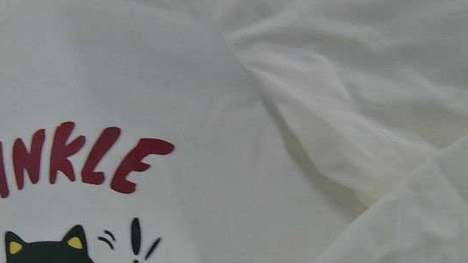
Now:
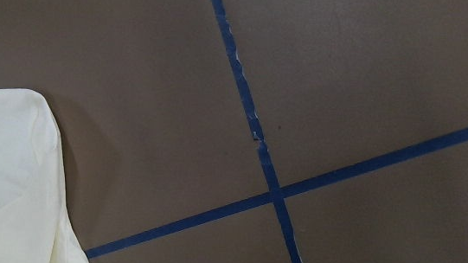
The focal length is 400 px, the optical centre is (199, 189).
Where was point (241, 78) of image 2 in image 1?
out of view
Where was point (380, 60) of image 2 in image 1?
out of view
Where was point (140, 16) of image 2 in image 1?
out of view
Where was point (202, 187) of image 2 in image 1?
out of view
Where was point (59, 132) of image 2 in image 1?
out of view
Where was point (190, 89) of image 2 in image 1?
out of view
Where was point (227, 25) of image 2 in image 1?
out of view
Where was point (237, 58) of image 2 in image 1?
out of view
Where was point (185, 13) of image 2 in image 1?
out of view
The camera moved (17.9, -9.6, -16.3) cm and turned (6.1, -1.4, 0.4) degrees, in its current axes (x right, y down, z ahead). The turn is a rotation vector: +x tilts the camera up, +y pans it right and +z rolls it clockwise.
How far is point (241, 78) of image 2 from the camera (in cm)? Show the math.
In image 1: out of view, so can't triangulate
Estimated depth ~ 37.7 cm
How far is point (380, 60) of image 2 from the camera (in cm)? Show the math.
In image 1: out of view, so can't triangulate
Estimated depth ~ 33.5 cm
